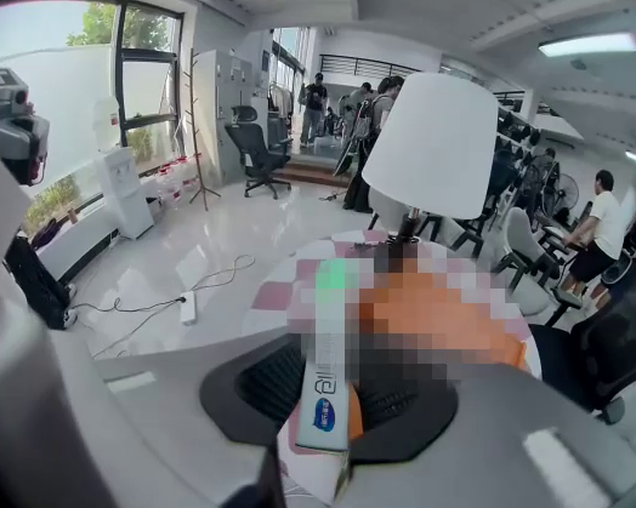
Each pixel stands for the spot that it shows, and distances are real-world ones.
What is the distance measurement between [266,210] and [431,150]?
202.7 centimetres

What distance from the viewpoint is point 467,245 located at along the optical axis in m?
0.807

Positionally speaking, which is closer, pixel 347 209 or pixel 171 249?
pixel 171 249

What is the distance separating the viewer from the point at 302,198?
2333mm

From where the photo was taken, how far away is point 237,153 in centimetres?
259.5

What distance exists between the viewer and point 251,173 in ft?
6.957

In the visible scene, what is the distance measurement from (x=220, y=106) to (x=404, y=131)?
2.831m

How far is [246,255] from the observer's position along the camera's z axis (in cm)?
146.2

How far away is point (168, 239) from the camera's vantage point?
1530 mm

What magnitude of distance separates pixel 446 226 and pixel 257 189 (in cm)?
237.1

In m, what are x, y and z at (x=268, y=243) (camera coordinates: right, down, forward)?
(-0.436, -0.094, 1.602)

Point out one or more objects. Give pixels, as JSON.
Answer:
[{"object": "orange container", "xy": [455, 326]}, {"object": "small package", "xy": [324, 372]}]

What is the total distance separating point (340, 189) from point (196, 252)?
2.066 metres

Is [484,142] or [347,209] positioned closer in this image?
[484,142]

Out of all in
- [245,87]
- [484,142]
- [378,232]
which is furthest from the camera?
[245,87]

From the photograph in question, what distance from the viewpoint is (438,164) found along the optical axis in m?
0.186

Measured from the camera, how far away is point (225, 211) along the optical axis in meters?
1.963

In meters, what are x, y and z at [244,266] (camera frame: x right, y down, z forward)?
(-0.563, 0.096, 1.370)
